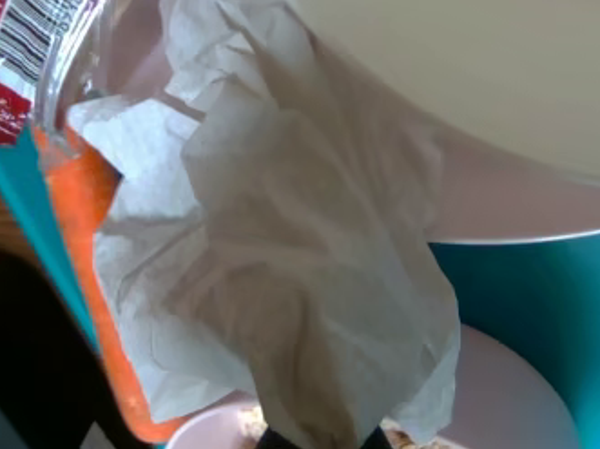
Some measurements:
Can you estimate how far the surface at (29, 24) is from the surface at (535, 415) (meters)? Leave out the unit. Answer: 0.132
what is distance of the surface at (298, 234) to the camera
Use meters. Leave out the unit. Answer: 0.089
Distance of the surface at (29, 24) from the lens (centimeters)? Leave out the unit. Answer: 10.9
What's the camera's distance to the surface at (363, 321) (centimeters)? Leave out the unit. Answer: 8.4
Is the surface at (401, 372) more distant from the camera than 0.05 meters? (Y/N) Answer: Y.
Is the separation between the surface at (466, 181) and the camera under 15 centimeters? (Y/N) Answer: Y.
